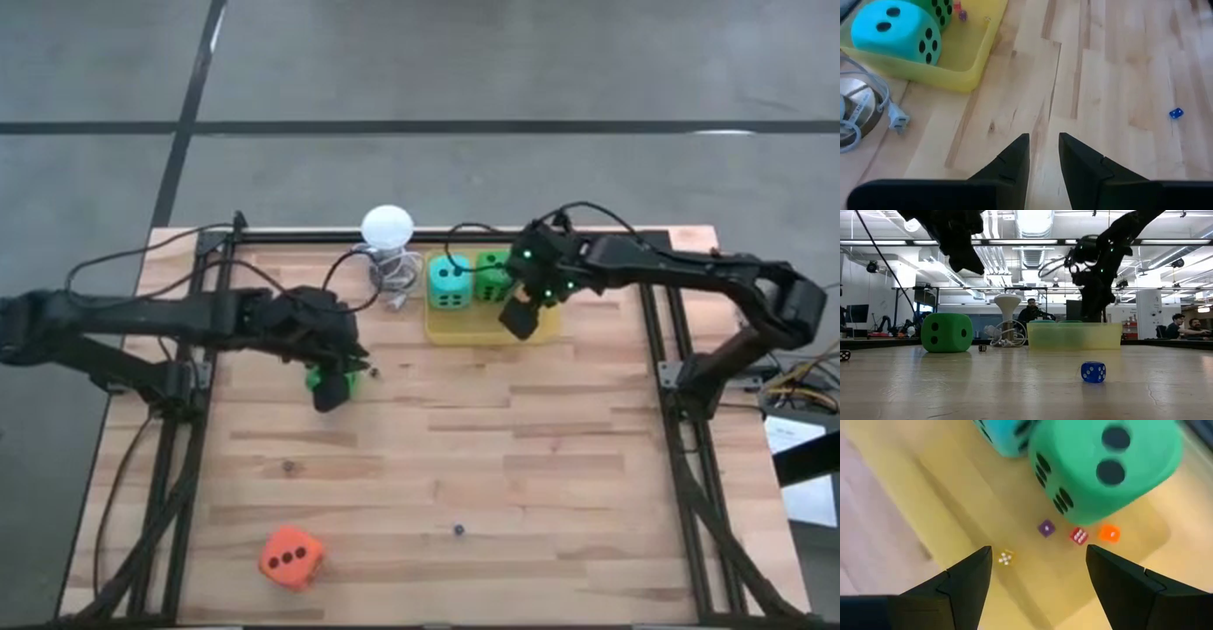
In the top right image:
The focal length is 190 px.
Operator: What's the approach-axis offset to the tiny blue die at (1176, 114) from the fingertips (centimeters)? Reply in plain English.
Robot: Only counting the approach direction, the tiny blue die at (1176, 114) is forward of the fingertip plane by 19.7cm.
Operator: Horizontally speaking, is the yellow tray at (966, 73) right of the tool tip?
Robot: nope
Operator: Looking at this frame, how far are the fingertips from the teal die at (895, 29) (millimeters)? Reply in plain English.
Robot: Distance from the claw tips to the teal die at (895, 29) is estimated at 243mm.
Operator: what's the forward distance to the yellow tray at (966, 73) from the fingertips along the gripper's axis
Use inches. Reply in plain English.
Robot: Along where the gripper points, the separation between its tips and the yellow tray at (966, 73) is 5.9in.
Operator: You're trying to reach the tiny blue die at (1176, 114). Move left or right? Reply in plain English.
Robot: Horizontally, the tiny blue die at (1176, 114) is offset from the gripper to the right.
